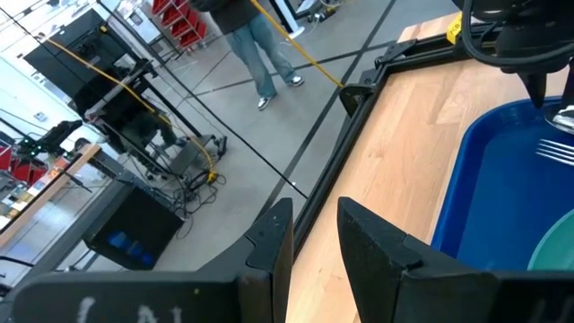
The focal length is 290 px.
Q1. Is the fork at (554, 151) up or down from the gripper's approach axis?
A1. down

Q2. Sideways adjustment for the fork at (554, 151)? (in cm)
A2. 27.5 right

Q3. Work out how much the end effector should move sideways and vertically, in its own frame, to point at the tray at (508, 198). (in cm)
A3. 22.2 right and 8.3 down

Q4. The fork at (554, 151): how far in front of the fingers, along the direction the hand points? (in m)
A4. 0.199

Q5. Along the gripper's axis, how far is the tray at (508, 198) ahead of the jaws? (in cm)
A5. 17.7

